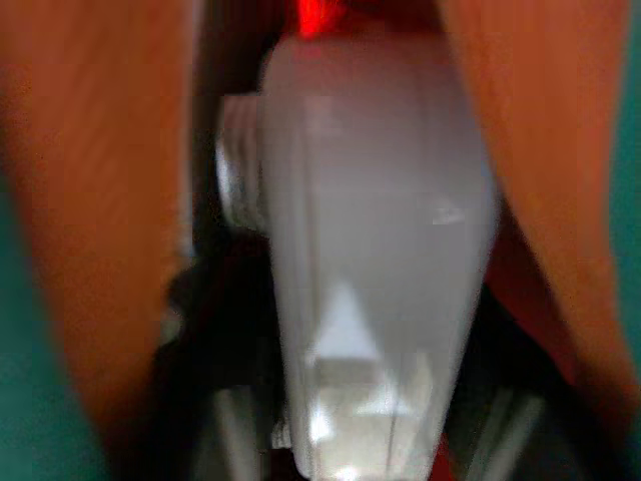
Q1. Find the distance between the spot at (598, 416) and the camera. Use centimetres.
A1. Around 5.6 centimetres.

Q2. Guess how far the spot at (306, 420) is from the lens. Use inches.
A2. Around 2.7 inches.

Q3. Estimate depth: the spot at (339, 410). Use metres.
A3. Around 0.066 metres.

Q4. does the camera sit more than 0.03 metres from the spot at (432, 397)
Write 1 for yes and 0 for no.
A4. 1

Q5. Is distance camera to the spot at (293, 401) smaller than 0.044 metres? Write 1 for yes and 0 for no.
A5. 0

